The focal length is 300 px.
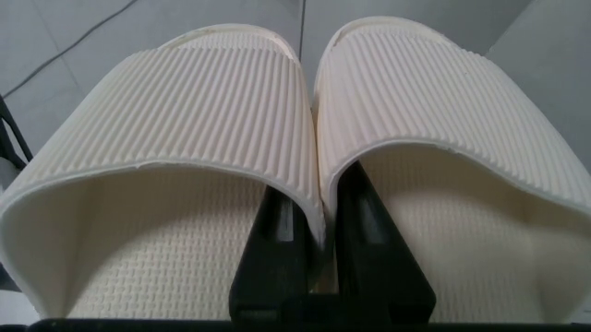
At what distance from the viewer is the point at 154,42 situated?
2.654ft

